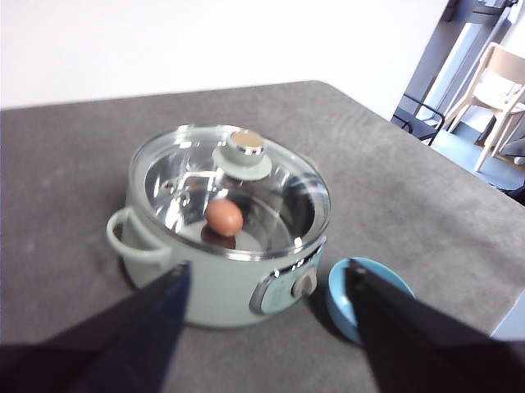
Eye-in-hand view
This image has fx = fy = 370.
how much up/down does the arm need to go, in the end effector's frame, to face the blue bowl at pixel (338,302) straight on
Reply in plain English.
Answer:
In the gripper's own frame, the blue bowl's up/down displacement from the approach line is 228 mm down.
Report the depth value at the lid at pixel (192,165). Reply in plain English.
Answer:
The estimated depth of the lid at pixel (192,165) from the camera is 487 mm.
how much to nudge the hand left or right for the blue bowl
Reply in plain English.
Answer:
The lateral shift required before the jaws line up with the blue bowl is 91 mm right.
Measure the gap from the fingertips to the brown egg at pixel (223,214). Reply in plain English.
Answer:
Straight-line range from the fingertips to the brown egg at pixel (223,214): 357 mm.
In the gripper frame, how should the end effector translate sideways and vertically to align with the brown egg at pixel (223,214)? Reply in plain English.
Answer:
The in-plane displacement from the gripper axis to the brown egg at pixel (223,214) amounts to 59 mm left and 120 mm down.
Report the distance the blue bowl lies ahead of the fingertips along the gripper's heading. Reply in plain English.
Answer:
In the pointing direction, the distance still to close between the jaws and the blue bowl is 293 mm.
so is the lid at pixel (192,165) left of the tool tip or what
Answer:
Yes
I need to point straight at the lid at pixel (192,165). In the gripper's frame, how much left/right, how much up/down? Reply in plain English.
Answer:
In the tool frame, pointing the fingers straight at the lid at pixel (192,165) calls for a shift of 100 mm left and 60 mm down.
